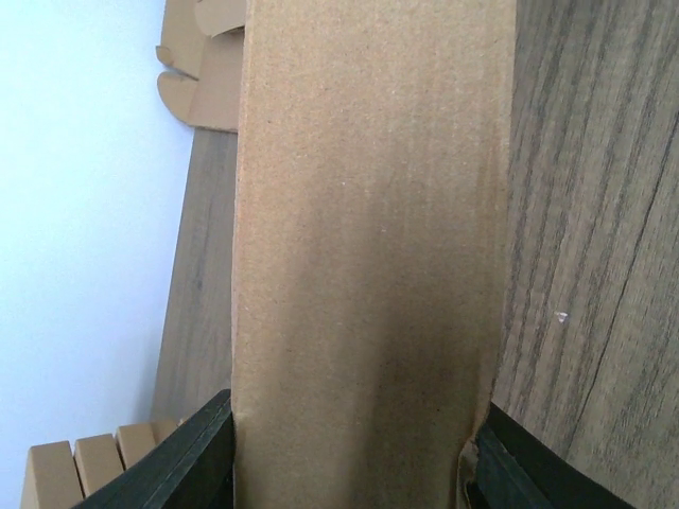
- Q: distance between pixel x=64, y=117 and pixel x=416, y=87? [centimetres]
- ~55.4 centimetres
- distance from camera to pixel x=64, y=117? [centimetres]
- ~48.6 centimetres
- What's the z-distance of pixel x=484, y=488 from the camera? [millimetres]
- ~61 millimetres
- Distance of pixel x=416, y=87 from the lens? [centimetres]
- ~7.4 centimetres
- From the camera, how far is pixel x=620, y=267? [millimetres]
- ~190 millimetres
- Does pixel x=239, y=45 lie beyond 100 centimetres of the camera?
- No
